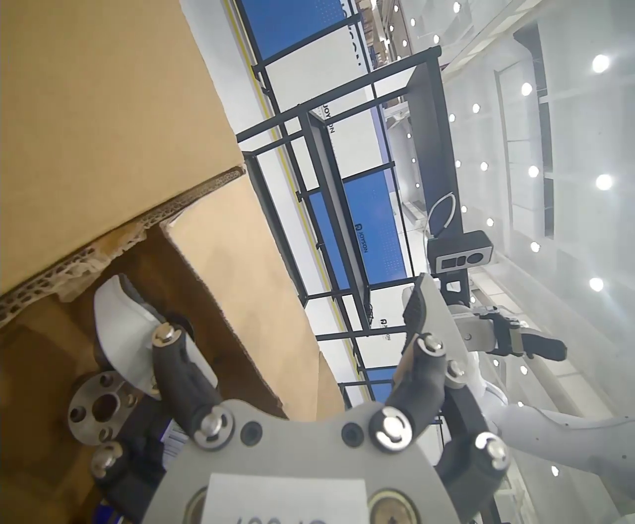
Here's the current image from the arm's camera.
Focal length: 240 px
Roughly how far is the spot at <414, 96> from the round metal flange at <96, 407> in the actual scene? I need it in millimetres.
1001 millimetres.
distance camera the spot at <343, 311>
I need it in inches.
136.9 inches.
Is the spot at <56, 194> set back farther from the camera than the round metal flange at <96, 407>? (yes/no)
No.
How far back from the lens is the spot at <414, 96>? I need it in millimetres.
728 millimetres.
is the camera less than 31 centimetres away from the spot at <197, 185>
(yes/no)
Yes.
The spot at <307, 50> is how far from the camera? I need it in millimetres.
2316 millimetres.
